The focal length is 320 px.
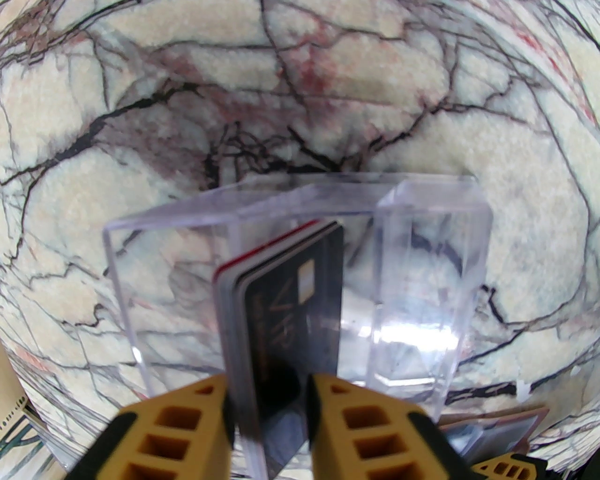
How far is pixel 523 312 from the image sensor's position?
0.113m

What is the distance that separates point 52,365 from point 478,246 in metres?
0.324

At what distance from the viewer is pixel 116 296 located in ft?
0.516

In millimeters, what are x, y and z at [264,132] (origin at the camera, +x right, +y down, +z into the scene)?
(-3, -38, 118)

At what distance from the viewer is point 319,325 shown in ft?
0.309

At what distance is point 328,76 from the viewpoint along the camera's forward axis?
107 millimetres

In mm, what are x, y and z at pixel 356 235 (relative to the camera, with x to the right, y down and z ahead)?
(33, 2, 122)

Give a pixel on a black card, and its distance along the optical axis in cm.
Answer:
(290, 304), 7.7 cm

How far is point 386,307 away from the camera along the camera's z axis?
12.8 cm

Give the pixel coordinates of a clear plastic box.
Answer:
[422,281]

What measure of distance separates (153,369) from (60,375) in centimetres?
13.3

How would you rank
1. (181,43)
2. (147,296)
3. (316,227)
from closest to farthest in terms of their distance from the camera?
(316,227), (181,43), (147,296)

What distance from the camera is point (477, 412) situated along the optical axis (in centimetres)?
13.3

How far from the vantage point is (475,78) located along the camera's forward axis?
0.093m

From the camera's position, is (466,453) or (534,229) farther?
(466,453)

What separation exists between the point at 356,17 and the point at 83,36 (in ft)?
0.465

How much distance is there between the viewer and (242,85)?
11.5cm

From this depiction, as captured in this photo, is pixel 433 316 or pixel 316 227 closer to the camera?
pixel 316 227

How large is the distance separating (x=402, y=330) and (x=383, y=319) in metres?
0.012
